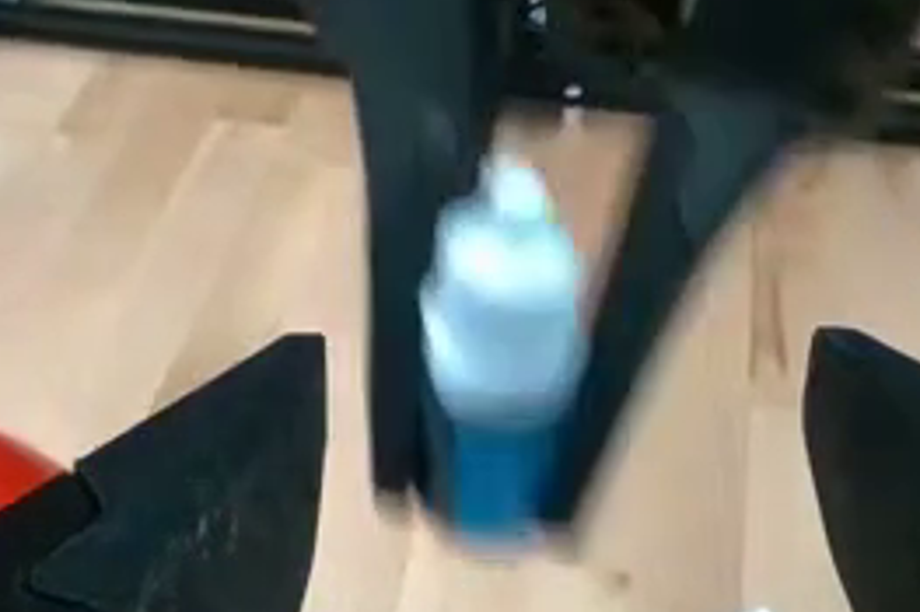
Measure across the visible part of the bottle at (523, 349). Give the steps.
Real span ≈ 1.9 cm
Opposite edges: (428, 349), (582, 349)
Apparent span = 582 − 428 = 154 px
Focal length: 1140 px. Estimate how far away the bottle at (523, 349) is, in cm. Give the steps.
Distance = focal length × real span / apparent span = 1140 × 1.9 / 154 = 14.1 cm
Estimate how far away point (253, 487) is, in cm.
8.0
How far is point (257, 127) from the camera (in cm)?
70.6
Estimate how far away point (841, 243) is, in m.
0.633
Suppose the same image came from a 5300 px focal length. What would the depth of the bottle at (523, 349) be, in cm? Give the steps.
Distance = focal length × real span / apparent span = 5300 × 1.9 / 154 = 65.4 cm
